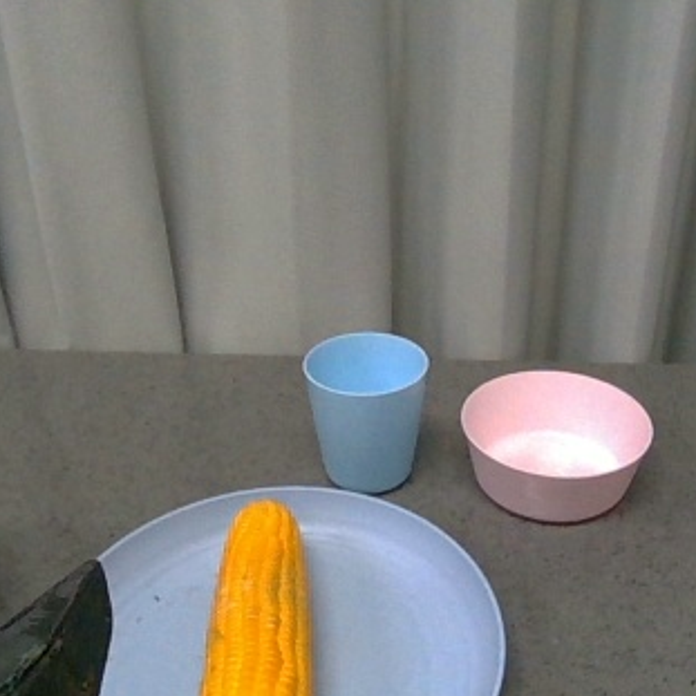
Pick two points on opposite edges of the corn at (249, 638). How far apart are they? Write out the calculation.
Actual span ≈ 4.6 cm
Edges: (209, 638), (309, 638)
Span in pixels = 309 - 209 = 100 px
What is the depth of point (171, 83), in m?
0.641
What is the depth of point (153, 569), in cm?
49.3
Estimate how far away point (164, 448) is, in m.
0.620
